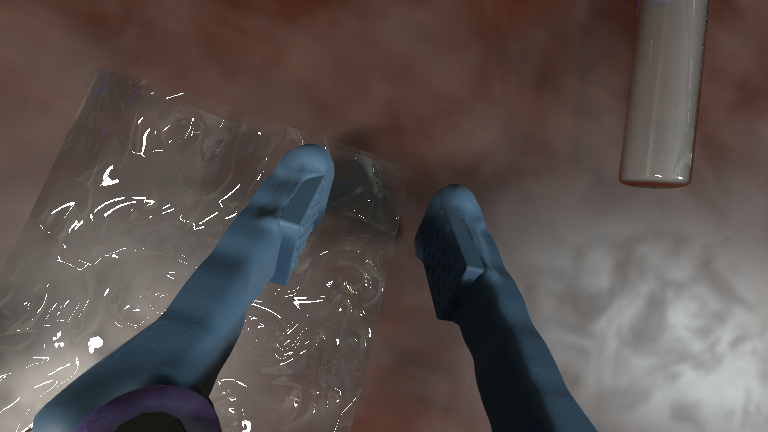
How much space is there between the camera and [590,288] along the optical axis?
17.2 centimetres

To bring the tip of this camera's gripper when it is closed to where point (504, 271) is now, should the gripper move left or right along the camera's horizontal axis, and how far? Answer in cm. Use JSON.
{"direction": "right", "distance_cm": 3.6}

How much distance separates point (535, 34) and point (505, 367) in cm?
14.3

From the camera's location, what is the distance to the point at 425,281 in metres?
0.159

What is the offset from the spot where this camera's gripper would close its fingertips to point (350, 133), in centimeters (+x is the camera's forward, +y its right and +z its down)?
(1.8, -1.1, -2.8)

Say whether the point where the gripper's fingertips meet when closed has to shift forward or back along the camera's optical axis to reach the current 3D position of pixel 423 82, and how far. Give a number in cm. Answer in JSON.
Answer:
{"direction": "forward", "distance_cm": 2.3}

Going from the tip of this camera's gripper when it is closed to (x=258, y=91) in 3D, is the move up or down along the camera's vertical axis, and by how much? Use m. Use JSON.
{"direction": "up", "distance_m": 0.043}

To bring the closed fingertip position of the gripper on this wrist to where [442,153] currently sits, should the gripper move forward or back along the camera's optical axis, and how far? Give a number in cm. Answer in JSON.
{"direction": "forward", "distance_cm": 2.5}

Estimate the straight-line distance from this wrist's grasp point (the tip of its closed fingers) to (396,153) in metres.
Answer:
0.031

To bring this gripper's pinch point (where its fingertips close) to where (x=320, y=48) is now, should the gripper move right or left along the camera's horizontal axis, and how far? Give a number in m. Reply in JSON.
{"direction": "left", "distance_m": 0.022}

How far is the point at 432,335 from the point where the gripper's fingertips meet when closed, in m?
0.063

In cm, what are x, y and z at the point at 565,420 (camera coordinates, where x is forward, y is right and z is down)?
(7.4, 3.4, 3.9)

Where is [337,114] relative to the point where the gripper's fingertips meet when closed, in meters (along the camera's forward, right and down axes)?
(0.017, -0.016, -0.035)

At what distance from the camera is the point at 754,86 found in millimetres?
186

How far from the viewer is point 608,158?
0.567ft

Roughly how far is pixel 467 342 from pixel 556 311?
84 millimetres

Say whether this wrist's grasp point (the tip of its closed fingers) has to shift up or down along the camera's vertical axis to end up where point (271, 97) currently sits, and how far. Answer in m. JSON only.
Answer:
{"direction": "up", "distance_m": 0.041}

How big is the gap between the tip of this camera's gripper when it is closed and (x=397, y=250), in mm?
30

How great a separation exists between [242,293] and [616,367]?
172 mm

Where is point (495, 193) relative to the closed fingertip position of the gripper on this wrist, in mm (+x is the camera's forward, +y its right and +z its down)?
(29, 49, -5)
